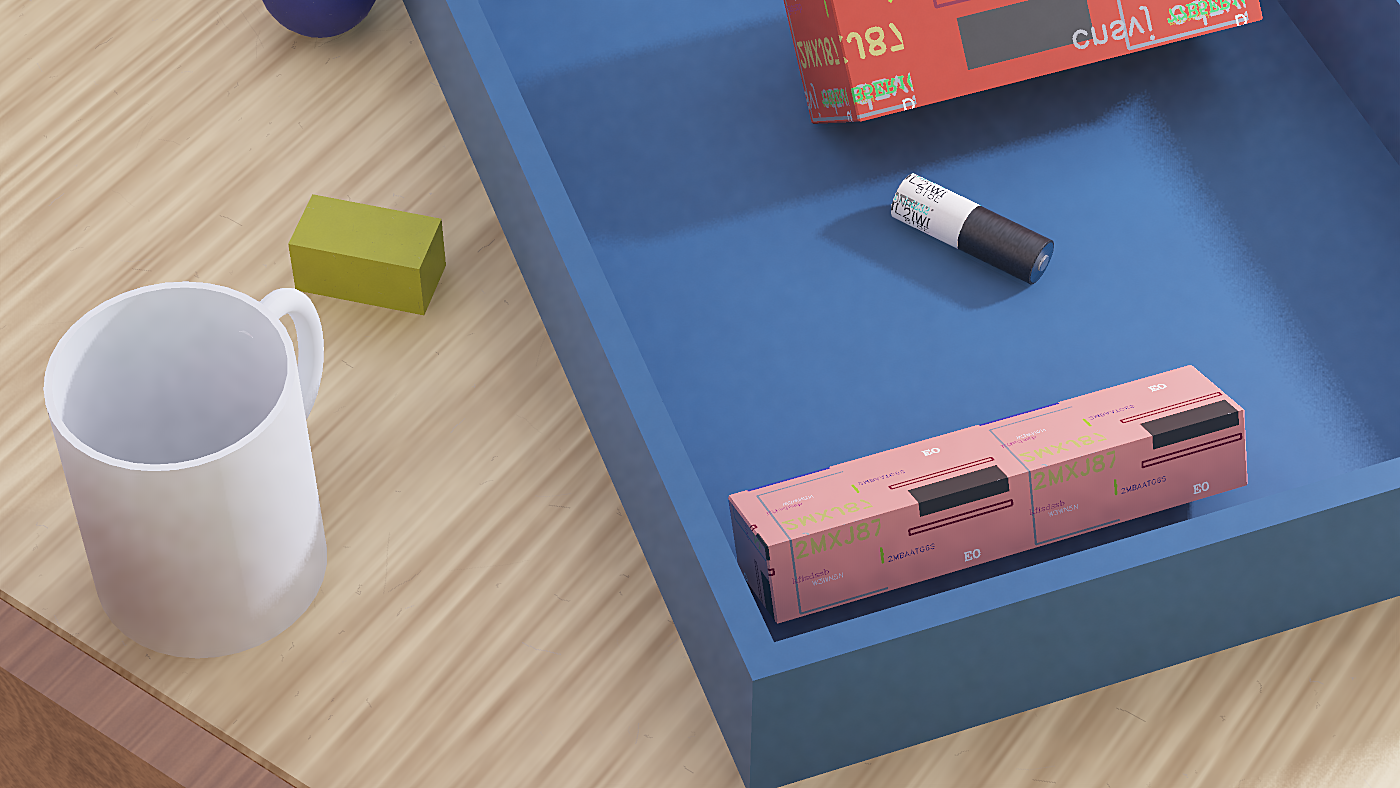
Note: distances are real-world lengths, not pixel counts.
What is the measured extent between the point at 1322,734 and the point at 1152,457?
12.3 centimetres

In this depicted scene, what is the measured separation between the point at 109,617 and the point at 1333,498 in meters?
0.468

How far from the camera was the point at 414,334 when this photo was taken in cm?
117.9

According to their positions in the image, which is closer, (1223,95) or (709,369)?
(709,369)

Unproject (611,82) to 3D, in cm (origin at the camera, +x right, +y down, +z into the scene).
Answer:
(-4.1, -14.3, 127.6)

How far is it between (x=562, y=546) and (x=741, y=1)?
32.8cm

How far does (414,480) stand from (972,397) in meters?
0.232

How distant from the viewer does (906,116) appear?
4.140ft

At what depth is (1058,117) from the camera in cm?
126.2

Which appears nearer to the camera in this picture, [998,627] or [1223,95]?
[998,627]

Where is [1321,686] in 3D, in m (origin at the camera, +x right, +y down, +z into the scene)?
(0.237, 0.112, 1.064)

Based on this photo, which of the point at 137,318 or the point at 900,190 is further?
the point at 900,190

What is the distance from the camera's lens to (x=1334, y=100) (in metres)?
1.269

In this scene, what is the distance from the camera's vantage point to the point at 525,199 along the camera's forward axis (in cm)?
114.8

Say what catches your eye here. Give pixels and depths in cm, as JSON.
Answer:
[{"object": "mug", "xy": [212, 516], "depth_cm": 100.9}, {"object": "block", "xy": [367, 254], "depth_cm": 117.0}]

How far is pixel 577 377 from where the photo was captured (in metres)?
1.141

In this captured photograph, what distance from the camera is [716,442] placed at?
113.8 centimetres

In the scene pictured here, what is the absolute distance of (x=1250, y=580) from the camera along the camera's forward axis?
104.3 centimetres
